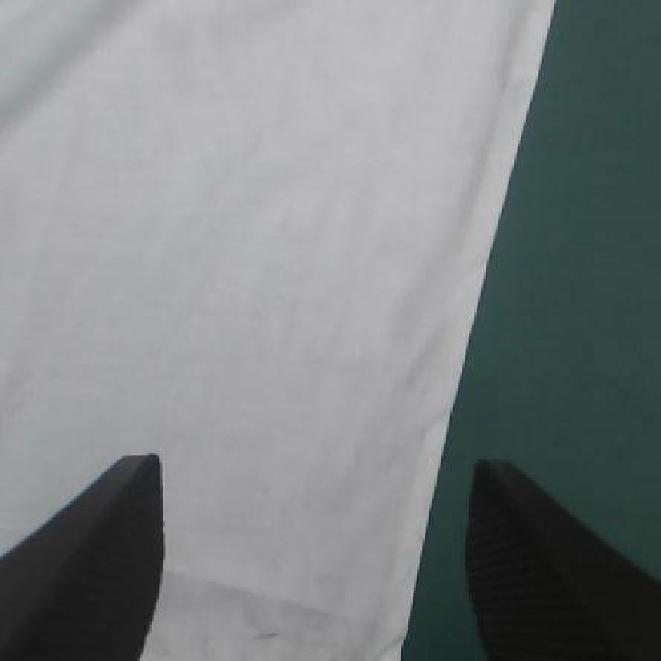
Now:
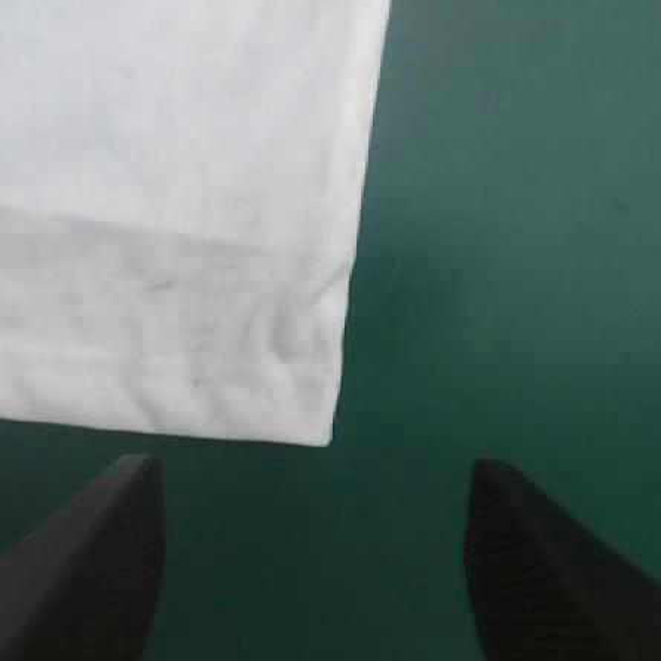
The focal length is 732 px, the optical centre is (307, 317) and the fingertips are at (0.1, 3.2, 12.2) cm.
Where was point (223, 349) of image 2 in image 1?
out of view
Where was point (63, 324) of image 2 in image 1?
[196, 657]
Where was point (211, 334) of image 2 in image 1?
out of view
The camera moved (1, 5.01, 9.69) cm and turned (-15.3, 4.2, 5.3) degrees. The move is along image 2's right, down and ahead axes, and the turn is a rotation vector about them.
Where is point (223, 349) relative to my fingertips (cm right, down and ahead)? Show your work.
In image 1: out of view, so can't triangulate
Estimated depth ≈ 18.9 cm
Right of the camera = (x - centre x) × depth / focal length = (223 - 307) × 18.9 / 732 = -2.2 cm
Down from the camera = (y - centre y) × depth / focal length = (349 - 317) × 18.9 / 732 = 0.8 cm
From the fingertips = (right, down, depth) - fingertips = (-2.2, 0.8, 18.9) - (0.1, 3.2, 12.2) = (-2.3, -2.4, 6.7) cm
If I closed now, would that point be between the fingertips? no
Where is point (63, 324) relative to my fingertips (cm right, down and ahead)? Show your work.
In image 1: (196, 657)
Lens distortion: small
Without the rotation = (196, 657) rotated by (15.3, -4.2, -5.3) degrees = (173, 454)
Parallax in y = 454 - 324 = 130 px
Pixels from centre = 454 - 317 = 137 px
Depth = (focal length × move down - pixels from centre × move ahead) / parallax = (732 × 5.01 - 137 × 9.69) / 130 = (3667.32 - 1327.53) / 130 = 2339.79 / 130 = 18.0 cm
Right of the camera = (x - centre x) × depth / focal length = (63 - 307) × 18.0 / 732 = -6.0 cm
Down from the camera = (y - centre y) × depth / focal length = (324 - 317) × 18.0 / 732 = 0.2 cm
From the fingertips = (right, down, depth) - fingertips = (-6.0, 0.2, 18.0) - (0.1, 3.2, 12.2) = (-6.1, -3.0, 5.8) cm
If I closed now, would that point be between the fingertips? no
